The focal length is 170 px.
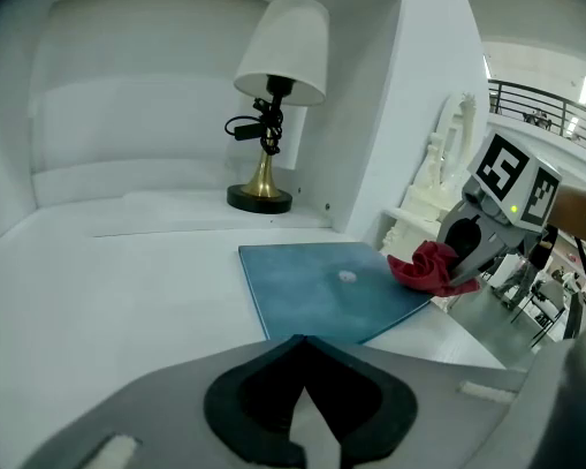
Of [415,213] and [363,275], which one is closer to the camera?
[363,275]

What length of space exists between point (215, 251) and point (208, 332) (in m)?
0.11

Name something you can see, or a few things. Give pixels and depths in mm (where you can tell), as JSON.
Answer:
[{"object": "white panel", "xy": [424, 99]}, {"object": "blue notebook", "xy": [326, 288], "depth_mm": 155}, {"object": "white table", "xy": [103, 305]}]

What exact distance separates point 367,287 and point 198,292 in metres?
0.16

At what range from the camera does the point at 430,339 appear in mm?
119

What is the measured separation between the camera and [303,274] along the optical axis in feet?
0.55

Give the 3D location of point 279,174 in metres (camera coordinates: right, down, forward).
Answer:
(-0.037, -0.158, 0.450)

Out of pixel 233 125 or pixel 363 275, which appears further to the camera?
pixel 233 125

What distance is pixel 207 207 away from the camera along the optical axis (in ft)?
0.90

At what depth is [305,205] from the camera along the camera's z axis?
0.40 meters

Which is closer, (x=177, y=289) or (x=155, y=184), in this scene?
(x=177, y=289)

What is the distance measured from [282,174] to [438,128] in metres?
0.84

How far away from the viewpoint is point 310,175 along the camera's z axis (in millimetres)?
412

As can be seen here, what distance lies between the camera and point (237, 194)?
0.956 ft

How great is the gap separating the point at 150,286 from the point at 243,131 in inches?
11.46

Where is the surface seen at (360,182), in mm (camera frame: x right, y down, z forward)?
(118, -93, 289)

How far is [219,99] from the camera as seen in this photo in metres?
0.32

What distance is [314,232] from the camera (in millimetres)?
303
